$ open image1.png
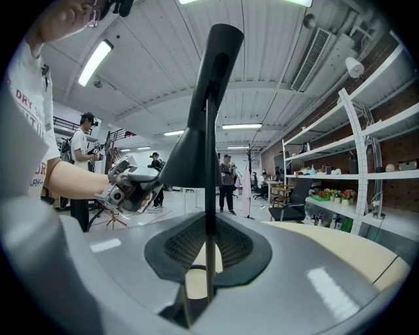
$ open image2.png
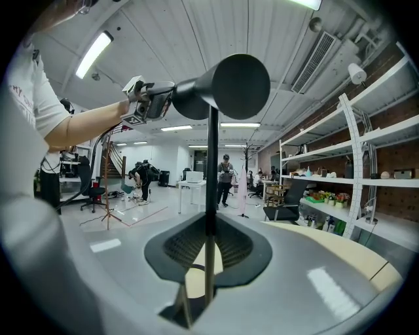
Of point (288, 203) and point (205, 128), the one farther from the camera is point (205, 128).
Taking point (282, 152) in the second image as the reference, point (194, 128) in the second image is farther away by 1.50 meters.
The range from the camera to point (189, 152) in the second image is 5.19 meters.
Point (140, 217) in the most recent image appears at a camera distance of 1.70 meters.
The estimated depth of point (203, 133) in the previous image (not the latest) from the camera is 0.13 meters.
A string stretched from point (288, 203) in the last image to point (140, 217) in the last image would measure 2.87 meters.
